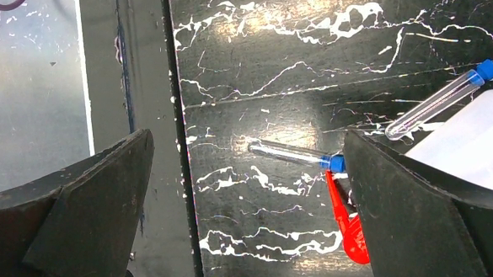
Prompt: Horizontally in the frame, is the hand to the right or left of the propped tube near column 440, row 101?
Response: left

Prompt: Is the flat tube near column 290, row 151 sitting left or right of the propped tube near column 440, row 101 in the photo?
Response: left

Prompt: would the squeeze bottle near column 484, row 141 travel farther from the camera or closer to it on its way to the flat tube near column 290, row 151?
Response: farther

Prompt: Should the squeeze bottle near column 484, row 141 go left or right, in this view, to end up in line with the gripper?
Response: left

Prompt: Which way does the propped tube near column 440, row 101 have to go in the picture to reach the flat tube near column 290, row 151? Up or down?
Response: down

